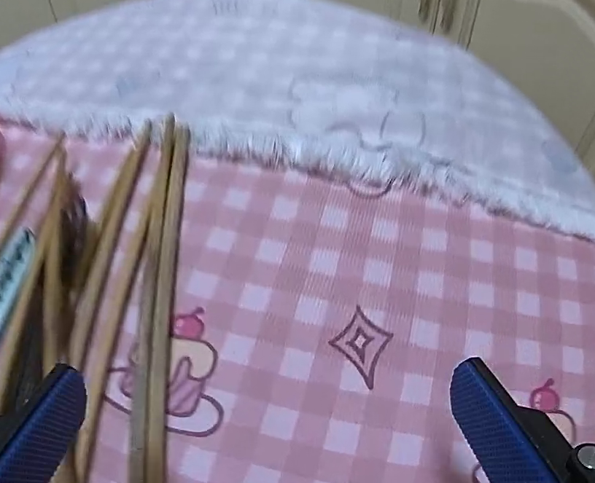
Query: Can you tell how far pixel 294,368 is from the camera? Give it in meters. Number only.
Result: 0.171
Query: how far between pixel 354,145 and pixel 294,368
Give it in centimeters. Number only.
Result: 12.2
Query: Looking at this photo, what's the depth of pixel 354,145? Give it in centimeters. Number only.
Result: 23.4
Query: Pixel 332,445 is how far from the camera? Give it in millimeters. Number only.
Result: 153
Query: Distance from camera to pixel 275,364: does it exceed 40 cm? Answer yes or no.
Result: no
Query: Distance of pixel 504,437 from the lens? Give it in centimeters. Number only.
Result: 8.4
